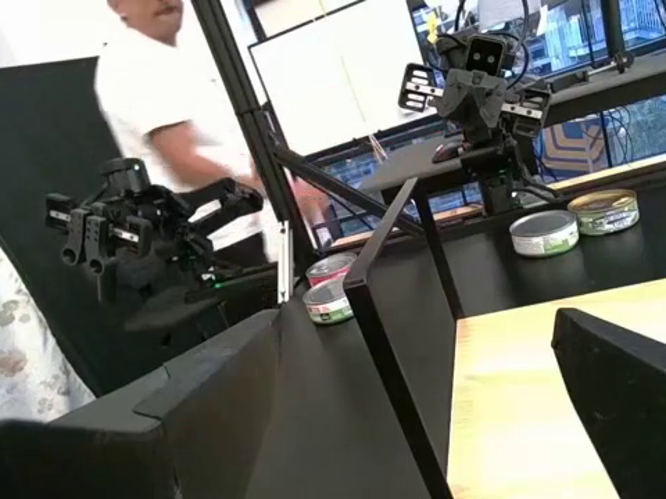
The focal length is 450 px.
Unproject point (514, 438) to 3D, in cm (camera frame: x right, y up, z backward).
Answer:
(10.3, -10.8, -24.6)

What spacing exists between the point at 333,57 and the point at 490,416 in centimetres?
305.2

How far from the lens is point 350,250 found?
0.858 meters

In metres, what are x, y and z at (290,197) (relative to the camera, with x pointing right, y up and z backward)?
(-0.069, 0.089, -0.781)

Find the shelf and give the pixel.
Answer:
[404, 340]

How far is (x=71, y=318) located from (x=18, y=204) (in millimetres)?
495

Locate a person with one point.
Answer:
(194, 111)

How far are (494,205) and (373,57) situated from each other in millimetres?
2459

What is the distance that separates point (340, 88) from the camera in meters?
3.054

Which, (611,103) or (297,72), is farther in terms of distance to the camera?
(297,72)

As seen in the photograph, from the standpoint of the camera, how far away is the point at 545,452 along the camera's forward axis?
0.751 ft

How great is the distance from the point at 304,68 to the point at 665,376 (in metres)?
3.292

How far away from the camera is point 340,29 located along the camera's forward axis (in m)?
2.908

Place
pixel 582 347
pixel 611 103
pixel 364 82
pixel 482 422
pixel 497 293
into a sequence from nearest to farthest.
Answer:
pixel 582 347 < pixel 482 422 < pixel 497 293 < pixel 611 103 < pixel 364 82

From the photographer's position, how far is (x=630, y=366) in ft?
0.239

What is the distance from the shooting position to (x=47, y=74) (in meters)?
1.939

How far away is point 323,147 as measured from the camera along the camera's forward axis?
128.09 inches

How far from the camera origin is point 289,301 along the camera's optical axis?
73.5 cm

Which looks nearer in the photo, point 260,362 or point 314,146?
point 260,362
